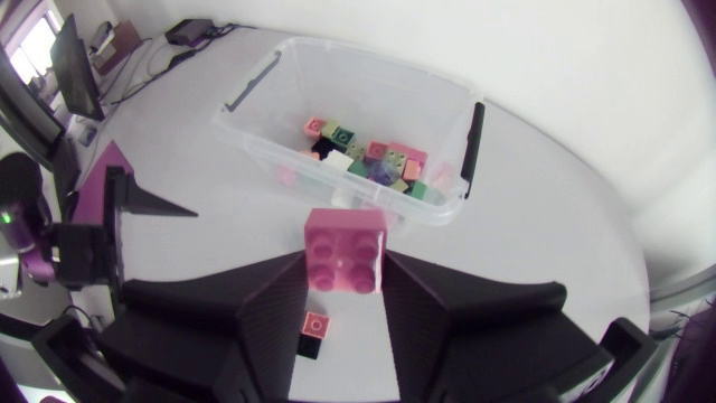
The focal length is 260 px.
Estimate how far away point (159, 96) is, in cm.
57.0
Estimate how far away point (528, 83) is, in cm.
39.2
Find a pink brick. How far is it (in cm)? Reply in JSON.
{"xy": [347, 249], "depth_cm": 9.4}
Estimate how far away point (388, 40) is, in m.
0.52
